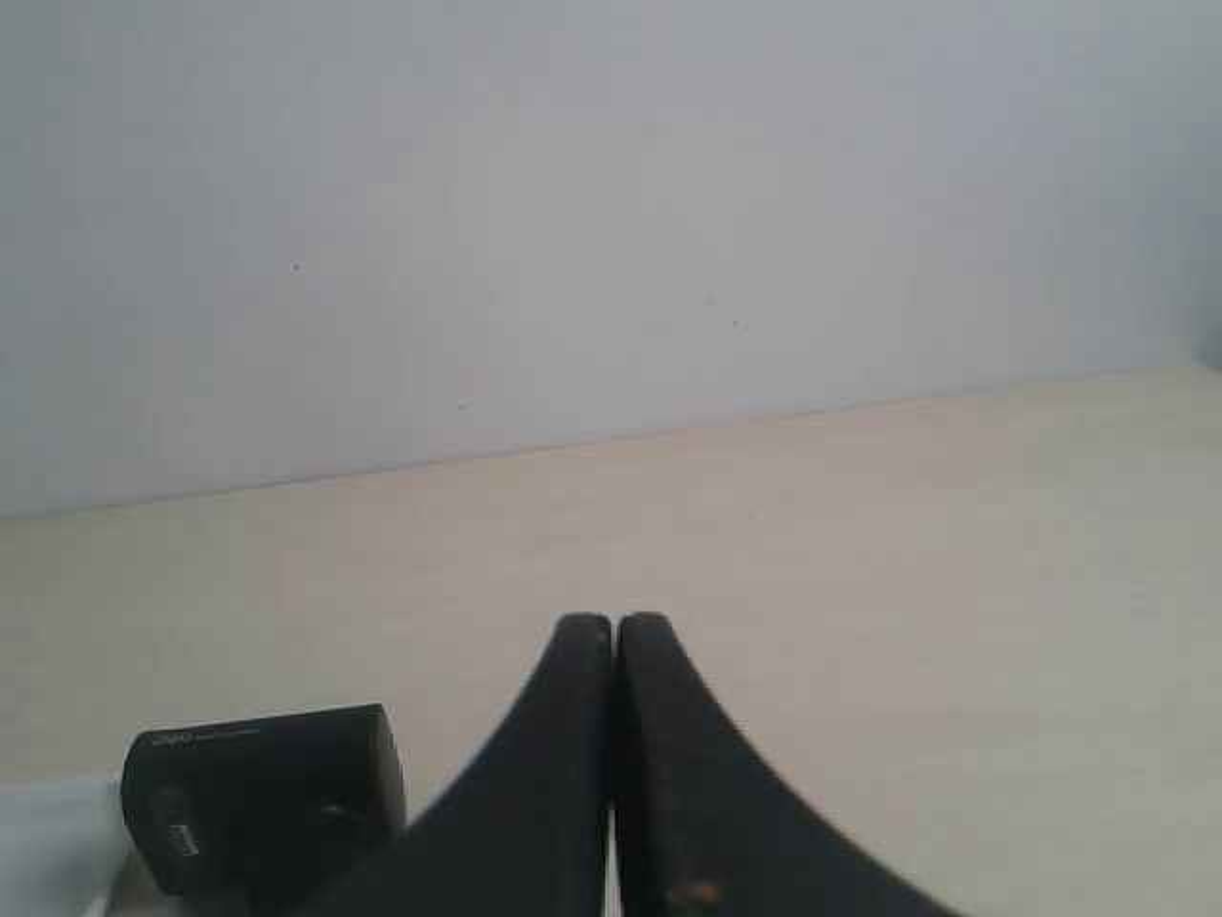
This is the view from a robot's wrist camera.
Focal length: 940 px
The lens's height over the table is 12 inches.
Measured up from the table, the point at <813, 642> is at 0 inches.
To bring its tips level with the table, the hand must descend 9 inches.
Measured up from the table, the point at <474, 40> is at 11 inches.
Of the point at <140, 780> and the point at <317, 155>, the point at <317, 155> is higher.
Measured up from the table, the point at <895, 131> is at 8 inches.
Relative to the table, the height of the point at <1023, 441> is 0 inches.
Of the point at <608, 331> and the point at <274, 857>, the point at <608, 331> is higher.
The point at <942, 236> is 5 inches above the table.
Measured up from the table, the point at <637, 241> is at 6 inches.
